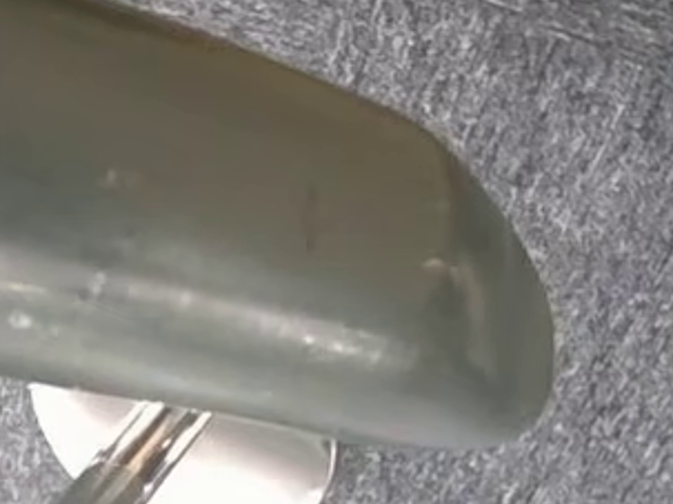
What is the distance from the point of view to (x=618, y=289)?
0.696 meters

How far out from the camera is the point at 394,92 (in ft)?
2.235

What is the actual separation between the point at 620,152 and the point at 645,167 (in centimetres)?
1.8

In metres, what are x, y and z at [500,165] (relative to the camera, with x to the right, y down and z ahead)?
(0.109, -0.057, 0.682)

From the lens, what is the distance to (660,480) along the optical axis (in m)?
0.748

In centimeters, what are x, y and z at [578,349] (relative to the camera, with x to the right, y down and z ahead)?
(17.4, 7.3, 72.2)

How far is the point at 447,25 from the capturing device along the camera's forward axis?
0.654 m

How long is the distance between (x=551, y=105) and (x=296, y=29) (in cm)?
17.9

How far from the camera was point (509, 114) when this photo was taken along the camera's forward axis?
2.188 feet

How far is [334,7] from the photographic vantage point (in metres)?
0.668

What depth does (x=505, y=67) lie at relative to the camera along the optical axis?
25.79 inches

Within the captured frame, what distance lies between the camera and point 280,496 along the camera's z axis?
84.8 centimetres

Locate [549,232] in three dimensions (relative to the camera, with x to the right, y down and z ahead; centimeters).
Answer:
(14.5, -1.2, 69.4)

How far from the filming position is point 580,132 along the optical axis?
2.160 feet
